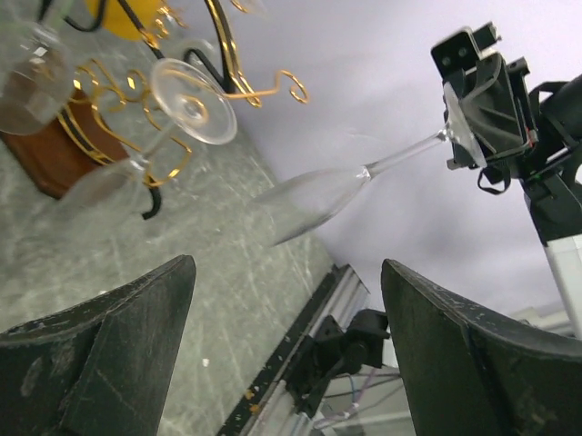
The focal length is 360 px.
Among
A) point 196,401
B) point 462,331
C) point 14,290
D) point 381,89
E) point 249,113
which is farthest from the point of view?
point 249,113

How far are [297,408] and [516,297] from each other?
0.533m

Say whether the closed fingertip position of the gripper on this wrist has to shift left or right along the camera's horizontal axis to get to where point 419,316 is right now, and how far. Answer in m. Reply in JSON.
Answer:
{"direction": "right", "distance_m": 0.038}

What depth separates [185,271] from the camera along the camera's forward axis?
134 mm

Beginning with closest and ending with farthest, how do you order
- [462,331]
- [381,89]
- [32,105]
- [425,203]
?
[462,331] < [32,105] < [381,89] < [425,203]

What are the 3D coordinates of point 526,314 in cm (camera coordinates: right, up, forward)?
(51.2, -20.4, 76.1)

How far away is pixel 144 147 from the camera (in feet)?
1.858

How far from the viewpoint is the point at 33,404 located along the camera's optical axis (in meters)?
0.060

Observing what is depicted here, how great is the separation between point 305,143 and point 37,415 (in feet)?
2.534

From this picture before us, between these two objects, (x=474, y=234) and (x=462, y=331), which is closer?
(x=462, y=331)

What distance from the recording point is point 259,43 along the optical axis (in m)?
0.764

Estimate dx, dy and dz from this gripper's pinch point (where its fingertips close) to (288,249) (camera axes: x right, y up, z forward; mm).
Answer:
(-4, -40, 580)

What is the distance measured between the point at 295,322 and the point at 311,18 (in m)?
0.593

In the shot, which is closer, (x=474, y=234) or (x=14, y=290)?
(x=14, y=290)

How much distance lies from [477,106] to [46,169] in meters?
0.462

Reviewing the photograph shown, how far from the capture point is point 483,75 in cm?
32.7

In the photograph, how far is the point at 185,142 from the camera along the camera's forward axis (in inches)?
25.40

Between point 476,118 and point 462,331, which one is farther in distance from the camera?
point 476,118

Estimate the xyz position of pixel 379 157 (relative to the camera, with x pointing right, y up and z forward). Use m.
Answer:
(0.191, 0.134, 0.758)

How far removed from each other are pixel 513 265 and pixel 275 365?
0.535 meters

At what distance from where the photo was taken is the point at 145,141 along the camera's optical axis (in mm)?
572

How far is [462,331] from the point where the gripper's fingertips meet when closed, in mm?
78

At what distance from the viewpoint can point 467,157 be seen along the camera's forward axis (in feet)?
1.092

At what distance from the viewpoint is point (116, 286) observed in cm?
43.2

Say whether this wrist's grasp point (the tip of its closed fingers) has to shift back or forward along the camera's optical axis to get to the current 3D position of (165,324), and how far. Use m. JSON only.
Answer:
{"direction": "back", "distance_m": 0.034}

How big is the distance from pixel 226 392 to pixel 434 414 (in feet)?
1.448

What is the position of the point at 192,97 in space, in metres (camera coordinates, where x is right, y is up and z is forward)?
(-0.070, 0.088, 0.255)
